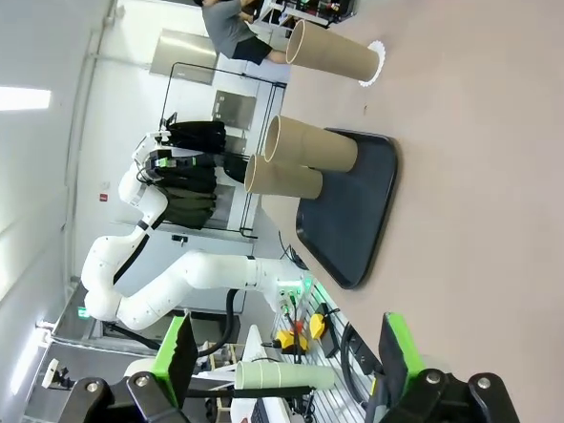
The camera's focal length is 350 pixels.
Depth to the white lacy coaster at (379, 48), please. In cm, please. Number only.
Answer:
59.3
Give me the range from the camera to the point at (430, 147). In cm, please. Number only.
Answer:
43.7
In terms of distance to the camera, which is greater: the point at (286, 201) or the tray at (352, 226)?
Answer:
point at (286, 201)
